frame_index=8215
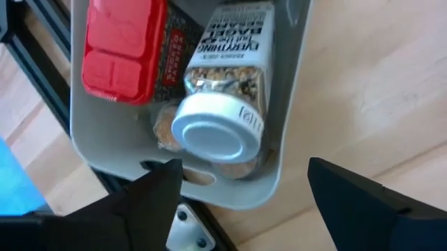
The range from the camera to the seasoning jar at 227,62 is 0.113 m.
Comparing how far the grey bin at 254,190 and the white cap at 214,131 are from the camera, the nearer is the white cap.
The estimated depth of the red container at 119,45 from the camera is 0.127 m.
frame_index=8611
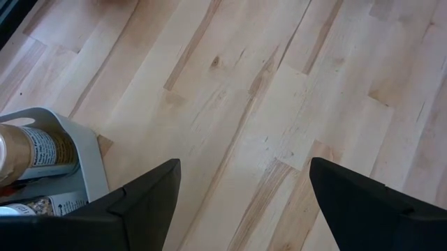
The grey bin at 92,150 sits 0.275 m from the camera.
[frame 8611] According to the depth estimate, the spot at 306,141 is 0.309 m from the camera.
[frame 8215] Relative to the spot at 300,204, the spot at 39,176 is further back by 0.086 m.
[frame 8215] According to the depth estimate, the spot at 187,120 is 0.106 m from the camera.
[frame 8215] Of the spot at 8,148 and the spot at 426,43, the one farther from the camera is the spot at 8,148.
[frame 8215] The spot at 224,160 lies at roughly 0.122 m from the camera.
